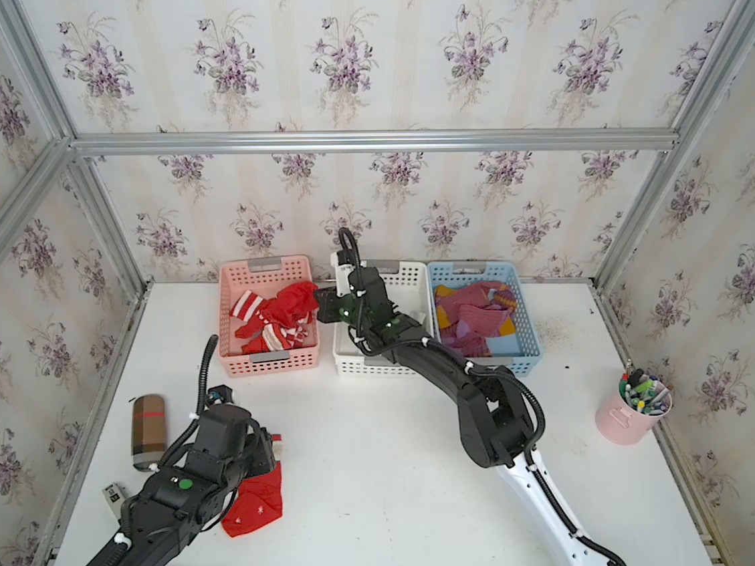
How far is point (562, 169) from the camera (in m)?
1.055
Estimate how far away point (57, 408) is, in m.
0.948
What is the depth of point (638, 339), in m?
1.138
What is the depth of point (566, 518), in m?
0.674
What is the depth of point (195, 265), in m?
1.204
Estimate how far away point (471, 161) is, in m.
1.038
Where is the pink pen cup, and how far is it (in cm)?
(626, 415), 88.0 cm
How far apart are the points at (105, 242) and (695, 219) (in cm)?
124.4
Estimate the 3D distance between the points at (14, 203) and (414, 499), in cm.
84.0
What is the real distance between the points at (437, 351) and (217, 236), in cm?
64.4
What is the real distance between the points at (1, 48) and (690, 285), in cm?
130.7
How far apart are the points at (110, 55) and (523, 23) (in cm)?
72.0
